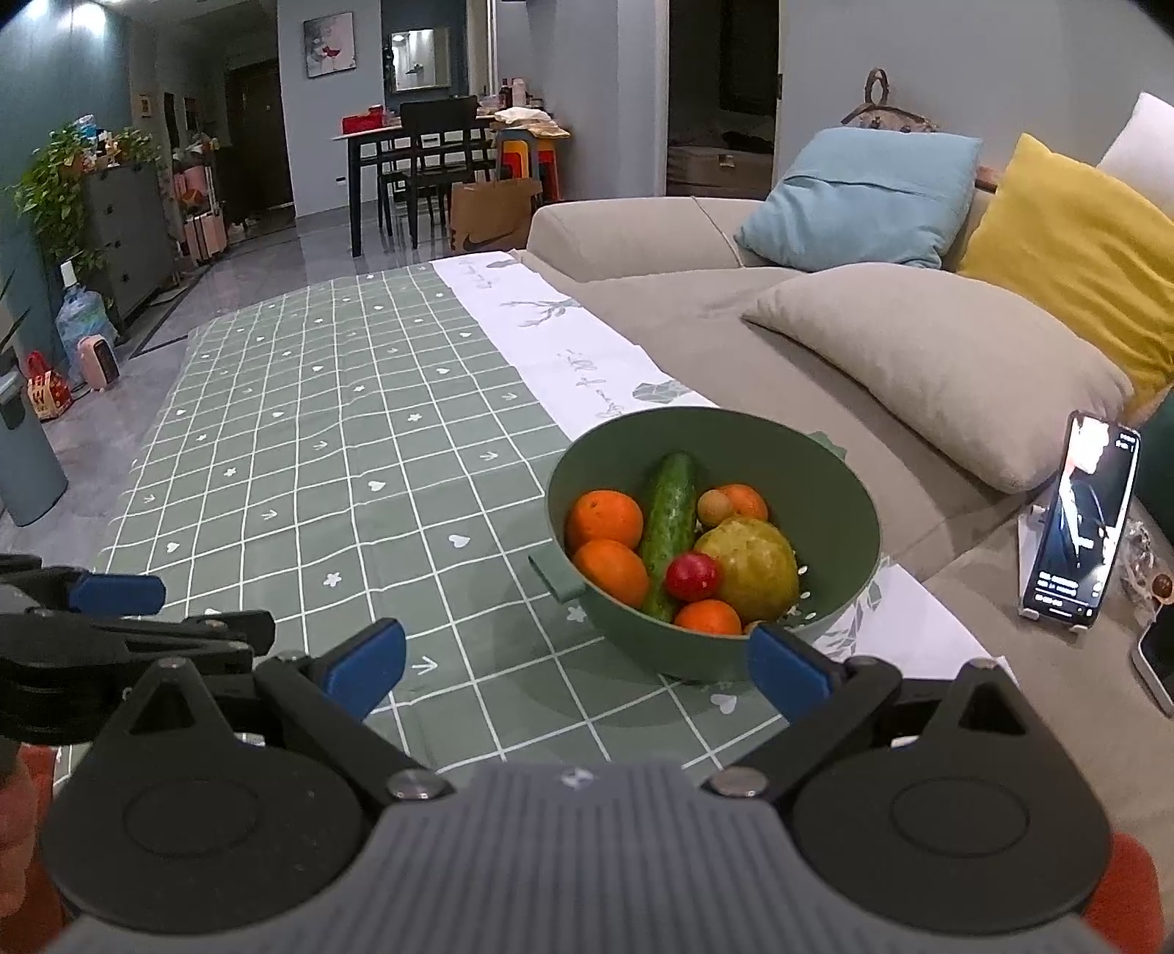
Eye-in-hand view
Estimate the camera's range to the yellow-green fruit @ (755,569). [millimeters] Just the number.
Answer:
292
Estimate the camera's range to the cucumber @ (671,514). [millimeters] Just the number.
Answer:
334
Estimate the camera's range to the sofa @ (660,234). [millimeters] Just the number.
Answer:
976
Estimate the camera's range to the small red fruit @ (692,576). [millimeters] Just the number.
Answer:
288
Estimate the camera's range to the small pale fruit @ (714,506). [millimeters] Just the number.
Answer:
343
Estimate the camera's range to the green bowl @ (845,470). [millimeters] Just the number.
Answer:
322
